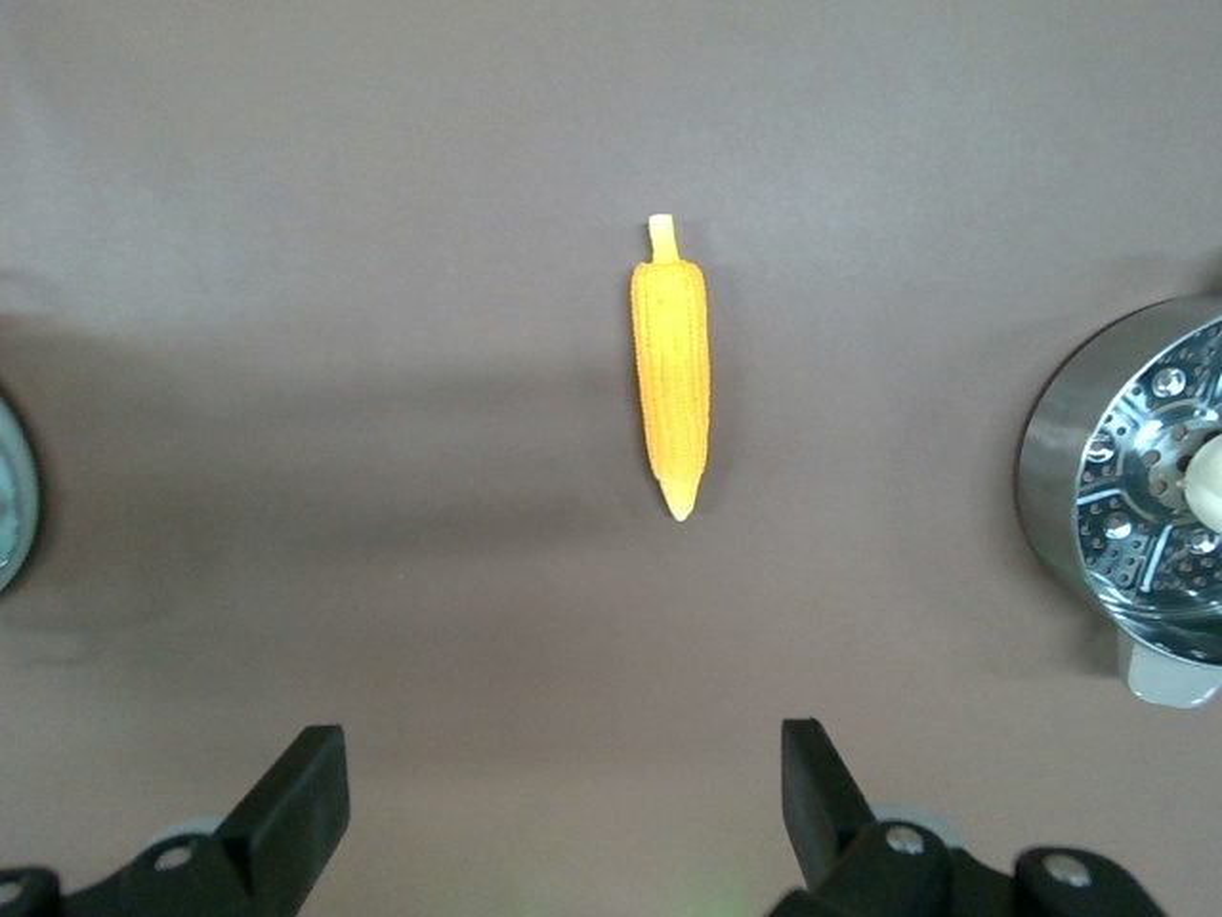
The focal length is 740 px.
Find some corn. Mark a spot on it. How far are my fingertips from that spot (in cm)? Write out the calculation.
Where the fingertips would meet: at (567, 730), depth ≈ 16.4 cm
Corn: at (669, 287), depth ≈ 48.5 cm
Ahead = object depth - fingertip depth = 48.5 - 16.4 = 32.1 cm
Right of the fingertips ≈ 4.6 cm
Down from the fingertips ≈ -17.4 cm
Total distance = √(ahead² + right² + down²) = √(32.1² + 4.6² + (-17.4)²) = 36.8 cm
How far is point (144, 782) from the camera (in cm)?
65.5
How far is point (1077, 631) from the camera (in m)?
0.558
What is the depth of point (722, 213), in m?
0.505
